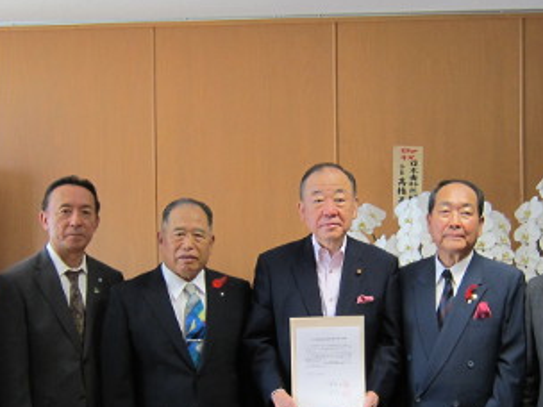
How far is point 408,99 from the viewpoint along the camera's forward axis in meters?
4.89

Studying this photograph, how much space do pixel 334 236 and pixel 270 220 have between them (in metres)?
1.75

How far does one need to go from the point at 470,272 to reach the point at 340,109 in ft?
6.50

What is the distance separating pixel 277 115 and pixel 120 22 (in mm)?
1075

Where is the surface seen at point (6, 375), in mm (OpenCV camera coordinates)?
(-991, 648, 3247)

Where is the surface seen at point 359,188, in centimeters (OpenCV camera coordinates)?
(51, -9, 490)

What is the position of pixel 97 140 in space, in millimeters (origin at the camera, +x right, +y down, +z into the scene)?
(-1025, -372, 5165)

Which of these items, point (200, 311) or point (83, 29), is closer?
point (200, 311)

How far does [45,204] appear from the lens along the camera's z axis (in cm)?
342

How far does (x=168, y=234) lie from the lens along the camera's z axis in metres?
3.33

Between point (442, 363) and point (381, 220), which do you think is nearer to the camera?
point (442, 363)

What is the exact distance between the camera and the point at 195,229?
330cm

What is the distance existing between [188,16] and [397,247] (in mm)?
1882

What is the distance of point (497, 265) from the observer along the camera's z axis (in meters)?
3.19

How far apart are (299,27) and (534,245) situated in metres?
1.87

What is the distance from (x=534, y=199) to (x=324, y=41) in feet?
5.08

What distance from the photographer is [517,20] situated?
480 centimetres

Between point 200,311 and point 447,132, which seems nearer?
point 200,311

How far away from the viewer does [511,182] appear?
188 inches

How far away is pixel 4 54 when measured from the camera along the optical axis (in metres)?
5.24

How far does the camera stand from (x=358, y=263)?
3.28 metres
